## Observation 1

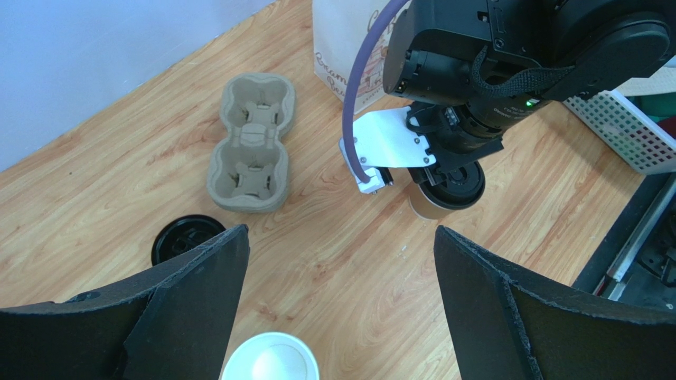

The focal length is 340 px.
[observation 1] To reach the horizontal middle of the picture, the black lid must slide right.
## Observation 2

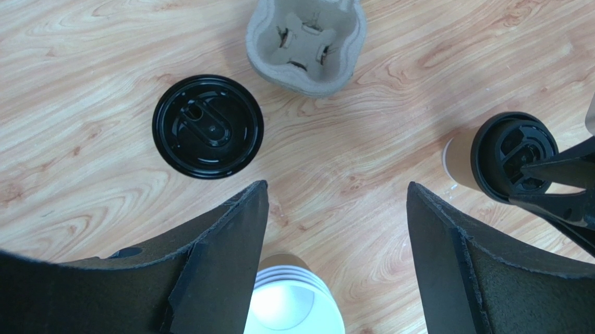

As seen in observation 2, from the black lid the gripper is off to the right.
